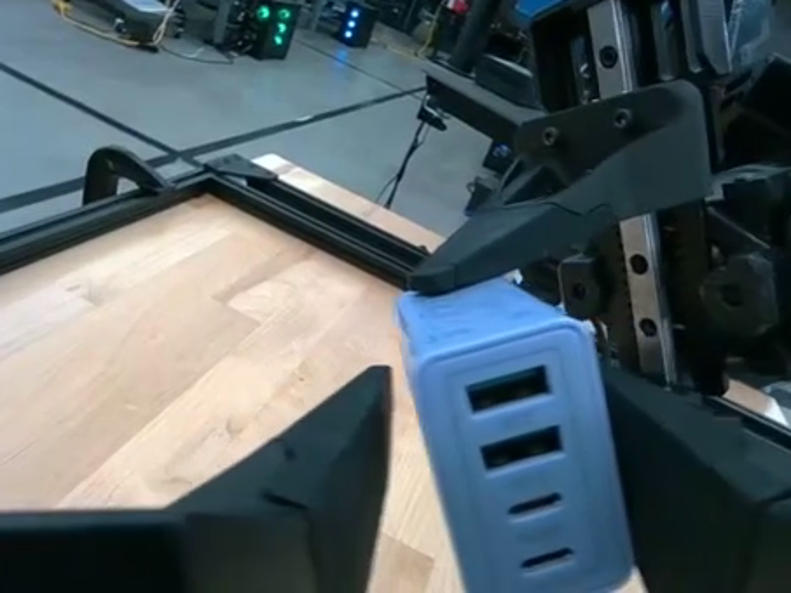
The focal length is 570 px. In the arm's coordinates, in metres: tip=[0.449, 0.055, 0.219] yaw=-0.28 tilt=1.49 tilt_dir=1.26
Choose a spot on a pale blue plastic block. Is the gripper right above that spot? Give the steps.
Pale blue plastic block: at (515, 435)
Spot straight below the gripper: (486, 383)
Gap right in the image: about -0.002 m
Gap up in the image: about -0.027 m
Image right, in the arm's axes = (cos(yaw), sin(yaw)) = (cos(-0.28), sin(-0.28)) = (0.961, -0.276)
Image up, in the arm's axes = (-sin(yaw), cos(yaw)) = (0.276, 0.961)
Move = gap right * image right + gap up * image up = -0.002 * (0.961, -0.276) + (-0.027) * (0.276, 0.961) = (-0.009, -0.025) m
Goal = tip + move = (0.449, 0.055) + (-0.009, -0.025) = (0.440, 0.030) m
Distance to move = sqrt((-0.009)^2 + (-0.025)^2) = 0.027 m
Lined up (within 0.02 m)? 0.027 >= 0.02, so no
